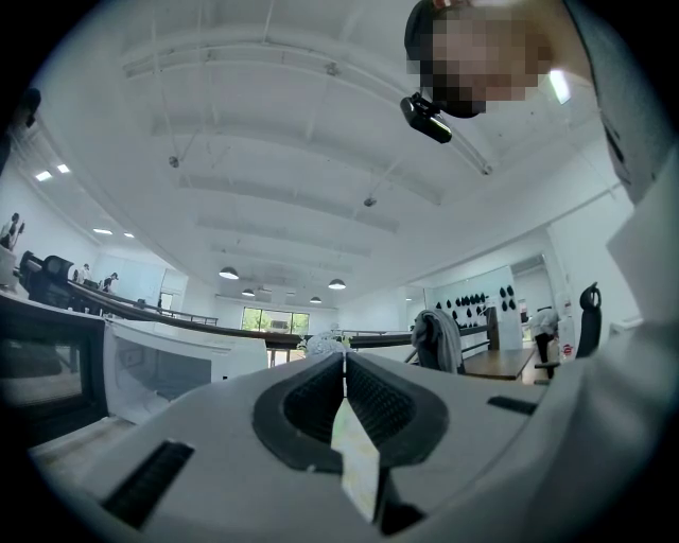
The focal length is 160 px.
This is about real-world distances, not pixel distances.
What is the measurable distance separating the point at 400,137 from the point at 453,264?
2539mm

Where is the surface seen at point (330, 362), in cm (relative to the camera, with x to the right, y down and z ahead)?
(-0.6, 5.7, 9.2)

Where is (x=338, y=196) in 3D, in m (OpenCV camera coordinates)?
(-0.031, -1.573, 3.157)

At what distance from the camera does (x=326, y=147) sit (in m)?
2.139

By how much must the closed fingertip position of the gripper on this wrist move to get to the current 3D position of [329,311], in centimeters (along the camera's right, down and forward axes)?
(-48.5, 166.9, 666.5)

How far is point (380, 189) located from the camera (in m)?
2.896

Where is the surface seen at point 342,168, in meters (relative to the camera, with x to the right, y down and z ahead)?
(0.030, -1.823, 2.513)

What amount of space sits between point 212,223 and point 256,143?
275.4 cm

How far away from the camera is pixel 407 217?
11.863 feet

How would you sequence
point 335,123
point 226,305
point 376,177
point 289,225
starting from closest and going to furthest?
point 335,123, point 376,177, point 289,225, point 226,305

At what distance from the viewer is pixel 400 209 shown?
3389 mm

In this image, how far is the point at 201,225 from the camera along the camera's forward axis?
139.26 inches

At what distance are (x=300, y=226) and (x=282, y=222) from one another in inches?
18.48

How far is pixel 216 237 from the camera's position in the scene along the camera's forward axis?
397.4 centimetres

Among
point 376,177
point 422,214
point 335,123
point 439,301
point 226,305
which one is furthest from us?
point 226,305

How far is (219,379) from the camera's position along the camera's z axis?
242 mm

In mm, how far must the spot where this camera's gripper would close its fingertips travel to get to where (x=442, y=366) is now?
798

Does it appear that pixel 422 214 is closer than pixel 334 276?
Yes

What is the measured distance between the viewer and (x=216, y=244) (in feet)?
14.010

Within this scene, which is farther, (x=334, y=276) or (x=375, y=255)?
(x=334, y=276)

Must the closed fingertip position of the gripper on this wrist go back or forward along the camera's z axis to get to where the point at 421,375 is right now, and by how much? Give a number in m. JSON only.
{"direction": "back", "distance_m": 0.045}

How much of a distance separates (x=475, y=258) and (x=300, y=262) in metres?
4.779

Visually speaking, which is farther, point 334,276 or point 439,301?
point 334,276

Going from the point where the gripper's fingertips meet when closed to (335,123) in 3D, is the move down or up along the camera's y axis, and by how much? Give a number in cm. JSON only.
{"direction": "up", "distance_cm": 214.1}

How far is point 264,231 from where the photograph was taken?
13.263ft

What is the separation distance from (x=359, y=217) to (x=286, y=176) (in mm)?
1868

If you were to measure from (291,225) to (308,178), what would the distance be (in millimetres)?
1463
